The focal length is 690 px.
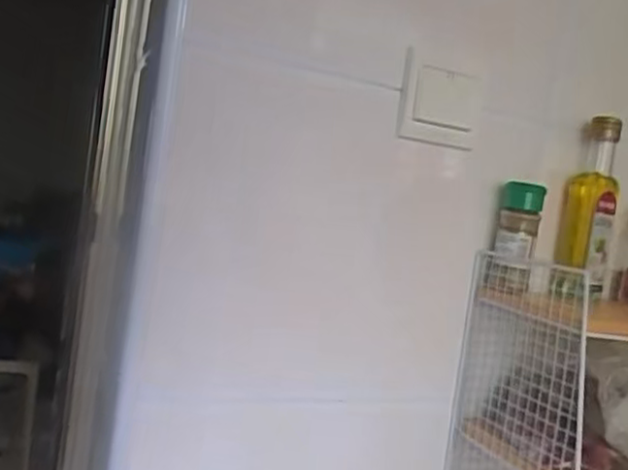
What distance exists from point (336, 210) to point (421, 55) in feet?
0.749

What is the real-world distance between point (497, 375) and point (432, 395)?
0.228ft

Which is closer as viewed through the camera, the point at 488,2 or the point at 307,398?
the point at 488,2

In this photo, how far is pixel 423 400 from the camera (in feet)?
2.329

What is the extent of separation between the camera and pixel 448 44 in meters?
0.595

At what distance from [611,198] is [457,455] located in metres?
0.303

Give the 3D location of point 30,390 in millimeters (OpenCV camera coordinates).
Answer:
(-946, 519, 2350)

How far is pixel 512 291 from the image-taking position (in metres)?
0.657

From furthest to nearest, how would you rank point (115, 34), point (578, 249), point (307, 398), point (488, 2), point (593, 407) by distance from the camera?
point (115, 34), point (578, 249), point (307, 398), point (593, 407), point (488, 2)

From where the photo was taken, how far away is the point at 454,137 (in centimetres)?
66.9

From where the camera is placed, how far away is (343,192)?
2.550 ft

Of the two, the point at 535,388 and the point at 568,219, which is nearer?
the point at 535,388

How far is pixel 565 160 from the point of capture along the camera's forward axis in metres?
0.730

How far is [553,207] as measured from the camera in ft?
2.428

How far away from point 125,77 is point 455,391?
1.723 ft

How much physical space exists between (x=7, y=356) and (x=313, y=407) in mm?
1643

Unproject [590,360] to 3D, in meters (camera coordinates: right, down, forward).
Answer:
(0.233, 0.105, 0.579)

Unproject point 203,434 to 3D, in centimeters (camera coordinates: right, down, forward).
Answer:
(-10.2, 18.6, 64.9)

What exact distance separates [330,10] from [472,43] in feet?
0.485

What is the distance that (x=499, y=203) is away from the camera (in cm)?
68.2

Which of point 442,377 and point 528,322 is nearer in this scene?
point 528,322

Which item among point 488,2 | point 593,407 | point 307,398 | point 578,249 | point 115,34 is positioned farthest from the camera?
point 115,34

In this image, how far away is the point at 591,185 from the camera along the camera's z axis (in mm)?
693
